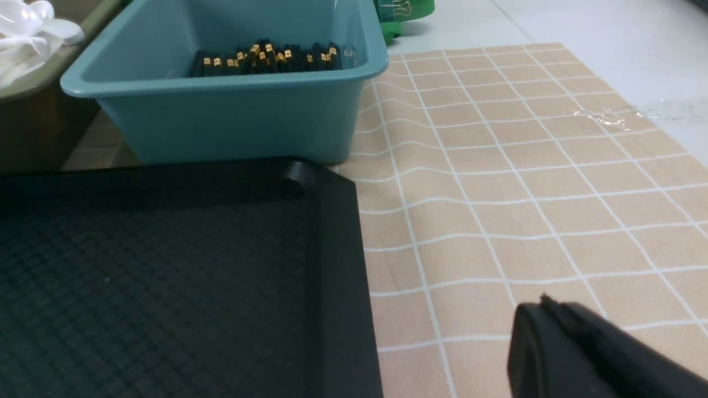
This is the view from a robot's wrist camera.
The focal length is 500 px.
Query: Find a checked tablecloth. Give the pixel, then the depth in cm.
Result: (527, 165), 40.1 centimetres
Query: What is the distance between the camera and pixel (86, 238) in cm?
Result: 35.0
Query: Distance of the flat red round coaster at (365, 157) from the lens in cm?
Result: No flat red round coaster visible.
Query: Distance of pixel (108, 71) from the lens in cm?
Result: 39.2
